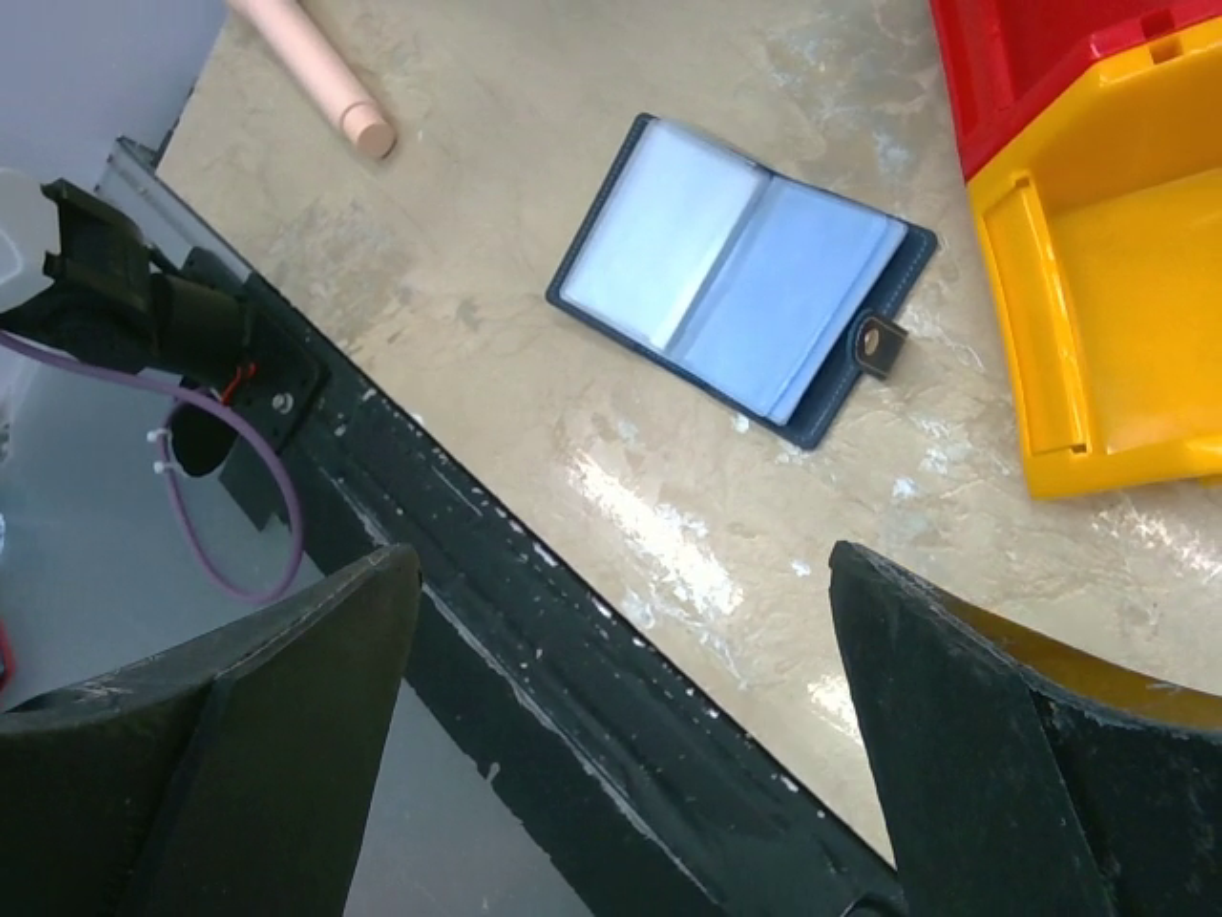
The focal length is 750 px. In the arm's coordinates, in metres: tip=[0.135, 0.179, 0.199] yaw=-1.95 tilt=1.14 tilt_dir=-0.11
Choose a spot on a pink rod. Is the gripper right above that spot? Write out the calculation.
Pink rod: at (358, 128)
Spot straight below the gripper: (851, 587)
Error right in the image ≈ -0.276 m
Error up in the image ≈ 0.286 m
Image right, in the arm's axes = (cos(yaw), sin(yaw)) = (cos(-1.95), sin(-1.95)) = (-0.370, -0.929)
Image up, in the arm's axes = (-sin(yaw), cos(yaw)) = (0.929, -0.370)
Move = error right * image right + error up * image up = -0.276 * (-0.370, -0.929) + 0.286 * (0.929, -0.370) = (0.368, 0.151) m
Goal = tip + move = (0.135, 0.179) + (0.368, 0.151) = (0.503, 0.330) m
Length of the move = sqrt(0.368^2 + 0.151^2) = 0.398 m
Lined up (within 0.02 m)? 0.398 >= 0.02, so no
